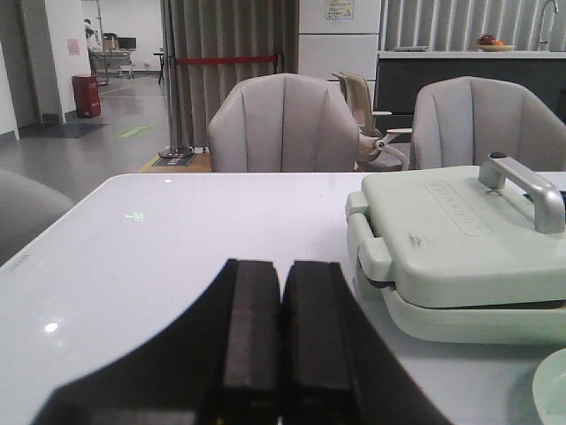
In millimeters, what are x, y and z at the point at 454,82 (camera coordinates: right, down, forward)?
(542, -350, 1388)

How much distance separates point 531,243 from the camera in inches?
14.74

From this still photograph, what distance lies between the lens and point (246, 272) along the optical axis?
10.7 centimetres

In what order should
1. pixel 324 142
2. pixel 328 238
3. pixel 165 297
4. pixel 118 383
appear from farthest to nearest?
1. pixel 324 142
2. pixel 328 238
3. pixel 165 297
4. pixel 118 383

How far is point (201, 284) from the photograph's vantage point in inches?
20.04

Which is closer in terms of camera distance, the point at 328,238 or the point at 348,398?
the point at 348,398

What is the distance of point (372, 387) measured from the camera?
0.233 ft

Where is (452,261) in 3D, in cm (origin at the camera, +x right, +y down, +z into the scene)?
(14.0, 5.7, 36.1)

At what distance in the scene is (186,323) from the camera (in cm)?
8.3

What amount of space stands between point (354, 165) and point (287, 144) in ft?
0.844

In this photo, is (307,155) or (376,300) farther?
(307,155)

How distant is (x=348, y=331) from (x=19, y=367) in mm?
400

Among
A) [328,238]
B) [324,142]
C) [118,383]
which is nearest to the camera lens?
[118,383]

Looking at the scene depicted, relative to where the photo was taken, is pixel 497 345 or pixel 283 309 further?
pixel 497 345

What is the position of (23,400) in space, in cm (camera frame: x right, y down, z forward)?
(-20.6, 16.4, 34.5)

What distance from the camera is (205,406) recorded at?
6.3 centimetres

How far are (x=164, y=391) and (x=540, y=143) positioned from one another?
1.486 m

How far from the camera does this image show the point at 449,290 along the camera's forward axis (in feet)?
1.151

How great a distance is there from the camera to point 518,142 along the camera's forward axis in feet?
4.426

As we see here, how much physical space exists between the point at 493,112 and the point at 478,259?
1167 millimetres

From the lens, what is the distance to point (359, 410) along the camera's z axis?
0.066m

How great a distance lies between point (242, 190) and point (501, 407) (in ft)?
1.882

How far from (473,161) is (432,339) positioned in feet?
3.801
